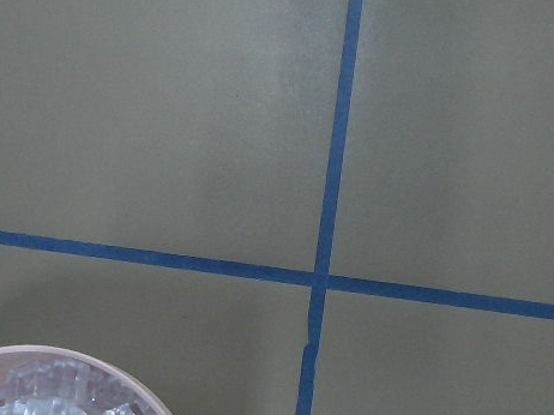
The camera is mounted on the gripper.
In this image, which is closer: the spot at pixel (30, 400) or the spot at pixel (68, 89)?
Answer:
spot at pixel (30, 400)
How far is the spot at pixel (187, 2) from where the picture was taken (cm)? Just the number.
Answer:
42.6
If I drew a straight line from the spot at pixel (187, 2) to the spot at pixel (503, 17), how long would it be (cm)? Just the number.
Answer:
23.1
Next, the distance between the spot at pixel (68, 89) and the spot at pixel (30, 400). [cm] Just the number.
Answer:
22.8
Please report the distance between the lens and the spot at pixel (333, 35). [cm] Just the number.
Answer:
41.8
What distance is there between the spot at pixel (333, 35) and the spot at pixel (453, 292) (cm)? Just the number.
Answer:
20.3
